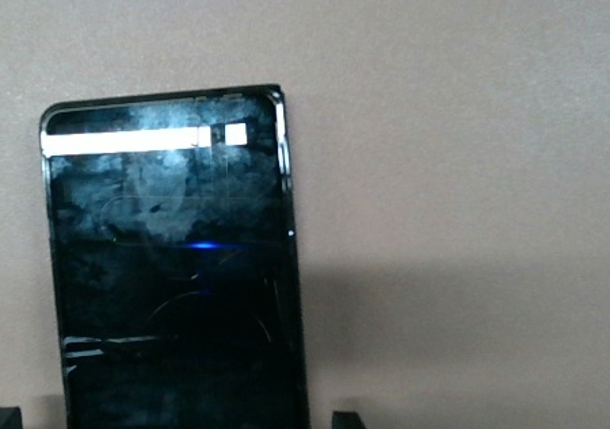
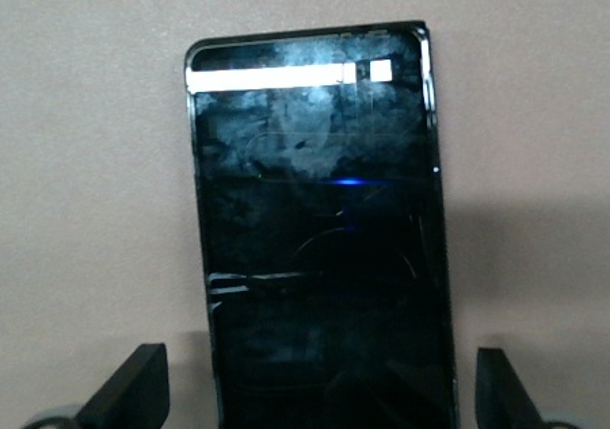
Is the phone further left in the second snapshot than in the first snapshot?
no
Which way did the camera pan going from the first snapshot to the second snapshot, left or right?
left
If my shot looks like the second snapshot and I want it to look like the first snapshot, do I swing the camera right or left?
right
